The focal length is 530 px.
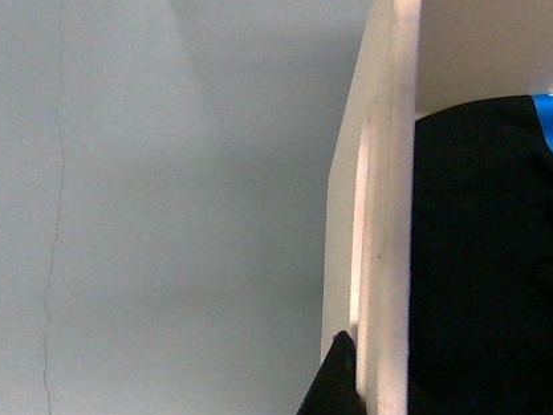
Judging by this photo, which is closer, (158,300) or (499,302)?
(499,302)

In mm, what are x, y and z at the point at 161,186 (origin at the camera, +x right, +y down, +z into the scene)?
(-78, -14, 367)

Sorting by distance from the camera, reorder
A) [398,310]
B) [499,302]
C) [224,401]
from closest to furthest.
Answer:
[398,310], [499,302], [224,401]

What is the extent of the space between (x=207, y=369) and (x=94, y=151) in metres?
0.170

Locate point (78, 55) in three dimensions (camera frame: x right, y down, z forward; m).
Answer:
(-0.143, -0.110, 0.399)

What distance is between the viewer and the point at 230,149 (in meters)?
0.372

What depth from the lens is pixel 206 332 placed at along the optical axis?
33.8 centimetres

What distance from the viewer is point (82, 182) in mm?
373

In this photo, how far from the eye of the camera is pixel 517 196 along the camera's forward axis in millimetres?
258

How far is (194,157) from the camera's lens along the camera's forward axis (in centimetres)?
37.2

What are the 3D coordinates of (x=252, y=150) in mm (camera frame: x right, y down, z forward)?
(-16, -39, 370)

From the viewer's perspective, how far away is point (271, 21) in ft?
1.305

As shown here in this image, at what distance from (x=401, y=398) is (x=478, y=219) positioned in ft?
0.680

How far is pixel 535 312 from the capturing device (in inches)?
9.32

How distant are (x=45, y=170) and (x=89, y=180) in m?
0.032

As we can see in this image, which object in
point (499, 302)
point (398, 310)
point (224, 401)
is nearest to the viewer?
point (398, 310)

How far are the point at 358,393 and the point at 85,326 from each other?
30.4cm

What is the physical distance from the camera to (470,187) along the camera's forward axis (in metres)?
0.260

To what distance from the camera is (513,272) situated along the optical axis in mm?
245

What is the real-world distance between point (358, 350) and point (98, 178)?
1.052 ft

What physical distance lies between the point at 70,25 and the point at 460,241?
0.322 m

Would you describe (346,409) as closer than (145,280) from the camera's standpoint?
Yes
